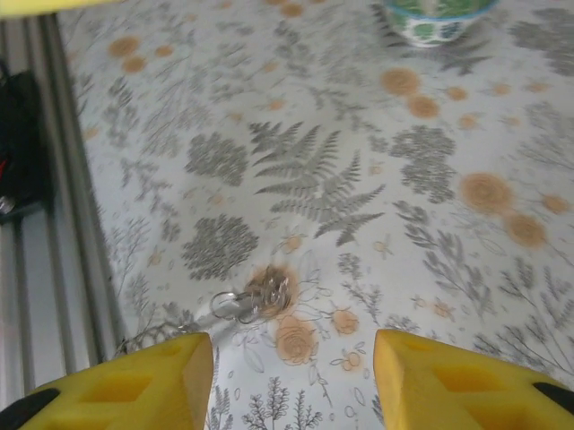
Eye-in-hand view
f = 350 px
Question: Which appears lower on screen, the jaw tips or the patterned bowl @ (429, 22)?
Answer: the jaw tips

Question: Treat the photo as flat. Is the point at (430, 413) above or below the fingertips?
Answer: below

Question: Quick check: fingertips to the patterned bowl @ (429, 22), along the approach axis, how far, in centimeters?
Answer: 30.3

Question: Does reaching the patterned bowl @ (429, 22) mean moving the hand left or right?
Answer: right

